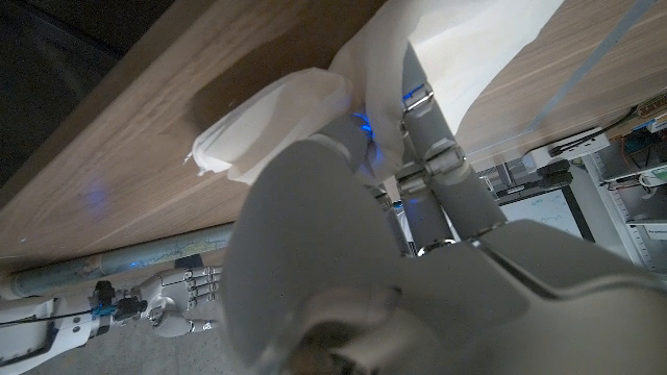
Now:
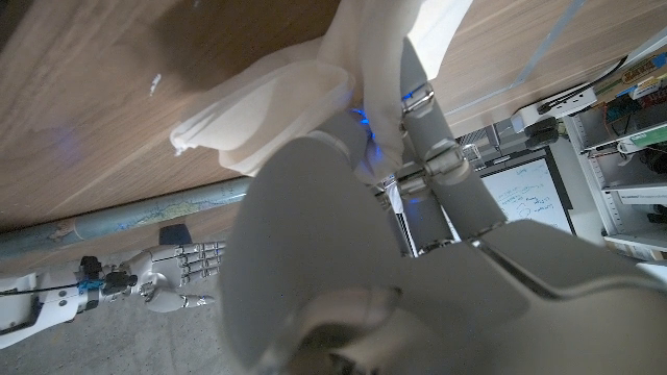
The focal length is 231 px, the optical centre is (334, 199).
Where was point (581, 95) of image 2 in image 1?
[593, 139]
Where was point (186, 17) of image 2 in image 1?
[221, 112]
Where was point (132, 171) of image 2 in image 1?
[158, 217]
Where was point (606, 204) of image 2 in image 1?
[632, 239]
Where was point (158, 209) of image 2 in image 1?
[178, 248]
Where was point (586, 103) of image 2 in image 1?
[599, 147]
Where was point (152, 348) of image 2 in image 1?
out of view
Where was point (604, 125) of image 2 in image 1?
[623, 157]
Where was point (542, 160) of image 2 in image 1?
[558, 191]
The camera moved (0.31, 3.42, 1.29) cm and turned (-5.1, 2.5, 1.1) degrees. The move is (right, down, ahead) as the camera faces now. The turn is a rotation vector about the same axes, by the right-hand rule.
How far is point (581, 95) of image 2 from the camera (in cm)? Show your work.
In image 1: (593, 139)
Lens distortion: small, but non-square pixels can throw off triangulation
Depth ≈ 52.4 cm
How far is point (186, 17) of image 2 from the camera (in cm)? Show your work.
In image 1: (221, 112)
Lens distortion: small, but non-square pixels can throw off triangulation
Depth ≈ 14.3 cm
